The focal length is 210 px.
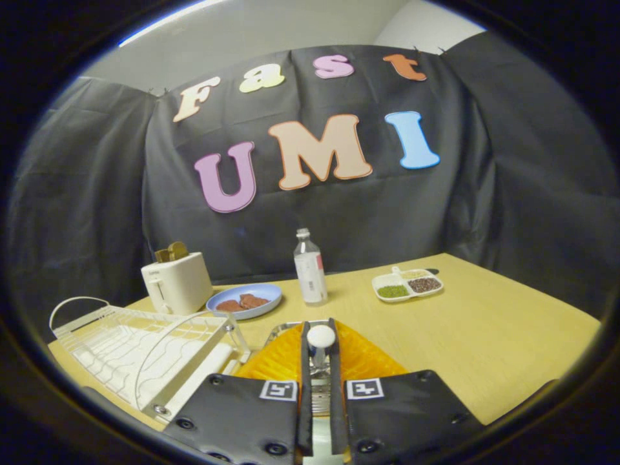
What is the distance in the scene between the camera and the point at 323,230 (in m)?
0.763

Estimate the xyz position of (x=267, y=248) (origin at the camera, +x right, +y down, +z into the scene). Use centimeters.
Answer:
(-16.4, 7.2, 80.7)

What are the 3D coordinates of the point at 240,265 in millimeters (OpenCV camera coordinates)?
(-288, 151, 832)

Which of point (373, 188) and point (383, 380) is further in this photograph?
point (373, 188)

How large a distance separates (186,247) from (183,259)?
406 millimetres

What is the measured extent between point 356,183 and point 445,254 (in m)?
0.423

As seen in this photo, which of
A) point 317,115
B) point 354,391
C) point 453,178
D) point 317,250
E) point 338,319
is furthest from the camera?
point 317,115

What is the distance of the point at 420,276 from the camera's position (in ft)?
1.424

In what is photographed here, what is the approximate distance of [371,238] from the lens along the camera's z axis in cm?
72.7

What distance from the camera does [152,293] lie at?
408mm

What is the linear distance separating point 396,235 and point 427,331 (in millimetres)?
491

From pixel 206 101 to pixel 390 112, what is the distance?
2.830 ft

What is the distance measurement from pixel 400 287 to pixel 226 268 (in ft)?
2.298

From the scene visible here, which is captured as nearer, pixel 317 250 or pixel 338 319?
pixel 338 319

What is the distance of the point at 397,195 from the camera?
69.0 centimetres

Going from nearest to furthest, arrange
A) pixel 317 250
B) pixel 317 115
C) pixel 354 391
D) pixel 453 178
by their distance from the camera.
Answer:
pixel 354 391, pixel 317 250, pixel 453 178, pixel 317 115

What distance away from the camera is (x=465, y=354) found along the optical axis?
166mm

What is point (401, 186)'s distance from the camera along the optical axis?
68.5 cm

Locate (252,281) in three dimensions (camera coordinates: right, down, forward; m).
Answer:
(-0.241, 0.228, 0.832)

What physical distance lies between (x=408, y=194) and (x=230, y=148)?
0.721 metres

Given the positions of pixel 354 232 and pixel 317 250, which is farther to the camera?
pixel 354 232

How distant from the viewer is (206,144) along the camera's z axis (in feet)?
2.529

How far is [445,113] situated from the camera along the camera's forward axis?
0.622m
